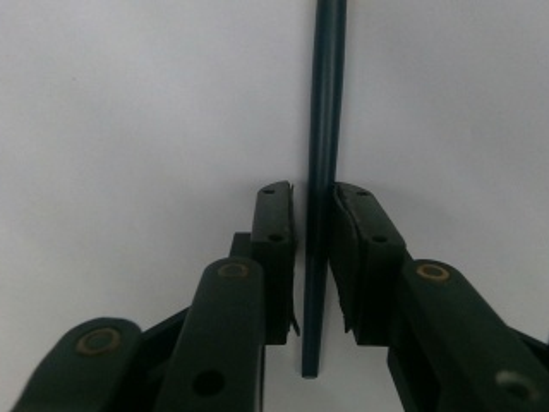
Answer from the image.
How much distance separates the camera from the surface at column 30, row 217?
=> About 11.2 centimetres.
Taking depth into account, what's the distance between the surface at column 206, row 175 and the handle near column 326, row 103?
=> About 3.9 centimetres.
What's the range from the camera to the surface at column 364, row 134?
=> About 10.2 centimetres.
Need depth of the handle near column 326, row 103 from the camera.
=> About 9.7 centimetres.
